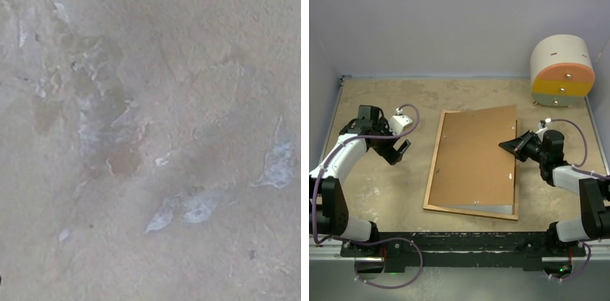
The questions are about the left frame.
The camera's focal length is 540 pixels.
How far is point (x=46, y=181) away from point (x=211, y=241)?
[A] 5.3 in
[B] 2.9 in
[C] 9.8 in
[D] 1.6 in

B

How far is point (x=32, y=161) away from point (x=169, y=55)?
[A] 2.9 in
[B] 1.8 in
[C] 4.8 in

A

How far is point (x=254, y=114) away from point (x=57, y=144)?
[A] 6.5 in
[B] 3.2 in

B

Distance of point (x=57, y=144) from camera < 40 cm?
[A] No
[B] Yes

B

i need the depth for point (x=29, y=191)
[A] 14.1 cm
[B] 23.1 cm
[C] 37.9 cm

B

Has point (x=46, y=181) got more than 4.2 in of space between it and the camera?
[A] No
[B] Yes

B

